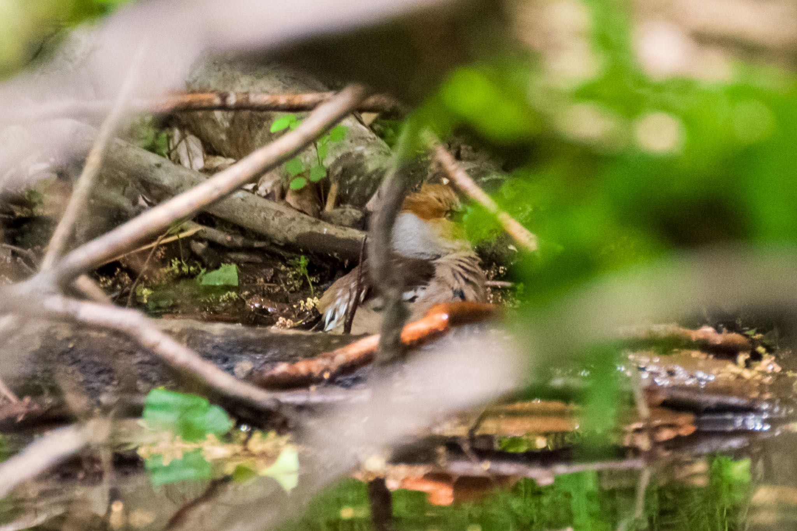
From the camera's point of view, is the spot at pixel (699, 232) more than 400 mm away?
No.
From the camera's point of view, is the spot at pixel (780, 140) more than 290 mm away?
No.
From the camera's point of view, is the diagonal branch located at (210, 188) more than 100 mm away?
Yes.
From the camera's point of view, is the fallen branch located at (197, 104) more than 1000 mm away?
No.
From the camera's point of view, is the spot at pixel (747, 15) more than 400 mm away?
No.
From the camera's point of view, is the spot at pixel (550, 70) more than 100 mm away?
Yes.
